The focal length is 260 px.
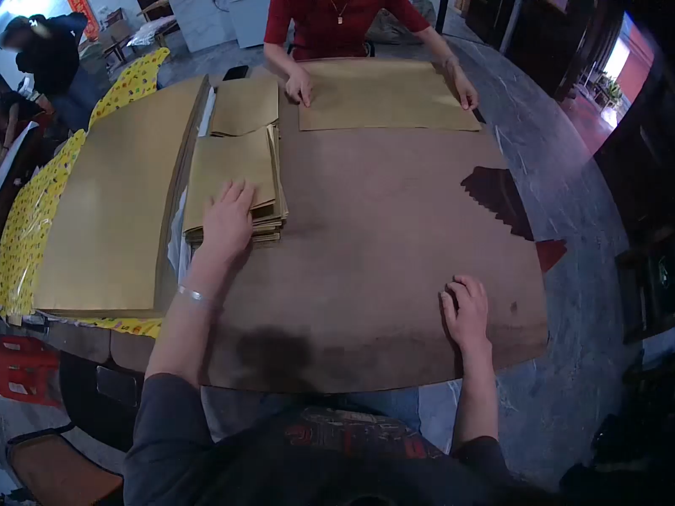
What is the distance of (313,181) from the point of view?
0.52m

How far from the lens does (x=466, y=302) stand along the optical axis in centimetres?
40.0

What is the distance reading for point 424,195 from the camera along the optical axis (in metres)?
0.51

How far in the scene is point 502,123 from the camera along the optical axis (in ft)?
4.36

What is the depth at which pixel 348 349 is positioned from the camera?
0.41m

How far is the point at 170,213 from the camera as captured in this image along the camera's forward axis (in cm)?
40.8

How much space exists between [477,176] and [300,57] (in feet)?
2.62

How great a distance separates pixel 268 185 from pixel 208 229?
0.413 feet

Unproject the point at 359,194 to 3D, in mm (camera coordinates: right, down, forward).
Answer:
(44, -116, 503)

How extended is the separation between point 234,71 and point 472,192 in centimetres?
84.6

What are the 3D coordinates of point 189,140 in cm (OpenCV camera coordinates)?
(-34.3, -26.9, 49.7)

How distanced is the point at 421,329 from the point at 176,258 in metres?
0.46

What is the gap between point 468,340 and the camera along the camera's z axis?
0.38 meters

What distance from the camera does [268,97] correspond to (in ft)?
1.90

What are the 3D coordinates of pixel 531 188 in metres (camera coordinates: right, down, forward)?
(1.099, -0.354, 1.116)

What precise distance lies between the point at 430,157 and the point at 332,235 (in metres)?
0.30

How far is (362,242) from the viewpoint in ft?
1.53
